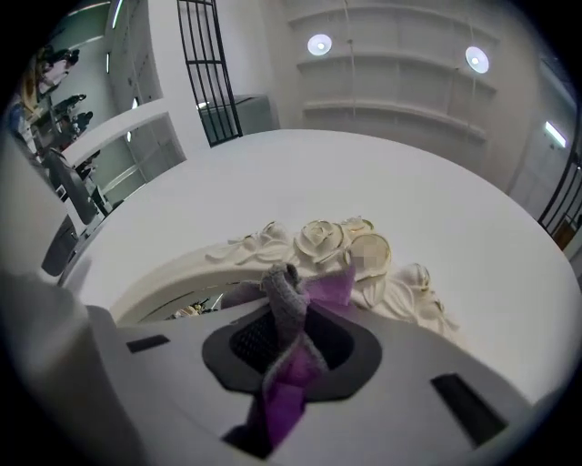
Range to the cloth located at (290, 308)? Give it in cm. Round it.
=> roughly 8 centimeters
Range to the spot at pixel (248, 273)? Give it in cm. Round it.
=> roughly 15 centimeters
Range to the spot at pixel (312, 230)? Give it in cm. Round it.
=> roughly 15 centimeters
Range to the spot at pixel (335, 242)? Give it in cm. Round it.
=> roughly 13 centimeters
Range to the spot at pixel (281, 258)? Give it in cm. Round it.
=> roughly 15 centimeters
Range to the spot at pixel (386, 292)? Give it in cm. Round it.
=> roughly 10 centimeters
If I'm looking through this camera, how far away is the spot at pixel (213, 135)? Give it in cm. Round it.
=> roughly 195 centimeters
what is distance of the spot at pixel (204, 288) to the camera
Give it in cm. Round it.
=> roughly 17 centimeters
